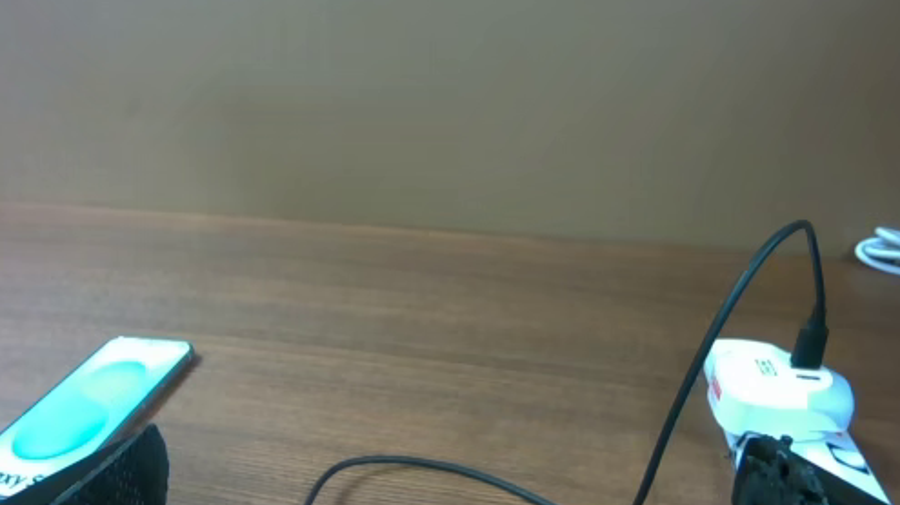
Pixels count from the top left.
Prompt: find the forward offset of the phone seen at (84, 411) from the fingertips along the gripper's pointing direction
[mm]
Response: 216 millimeters.

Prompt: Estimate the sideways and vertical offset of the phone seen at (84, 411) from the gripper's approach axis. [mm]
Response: It's 231 millimeters left and 174 millimeters down.

